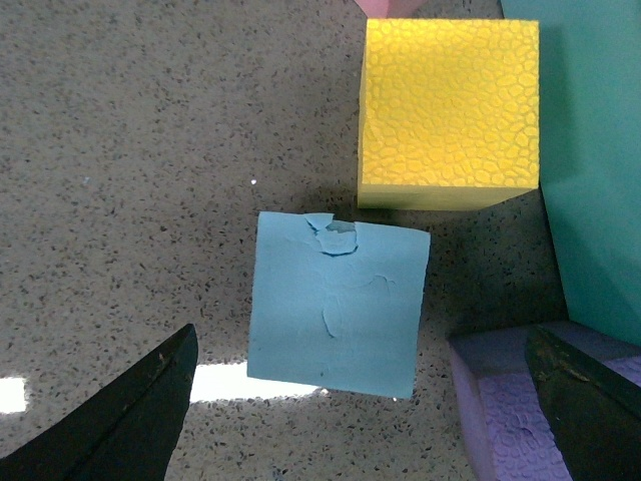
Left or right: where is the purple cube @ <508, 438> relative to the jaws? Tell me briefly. Right, as far as I can tell.
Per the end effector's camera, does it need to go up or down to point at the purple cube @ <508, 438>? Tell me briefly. Down, toward the purple cube @ <508, 438>.
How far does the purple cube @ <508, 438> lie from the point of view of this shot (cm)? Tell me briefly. 12.9 cm or so.
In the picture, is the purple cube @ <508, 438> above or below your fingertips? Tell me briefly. In the picture, the purple cube @ <508, 438> is below the fingertips.
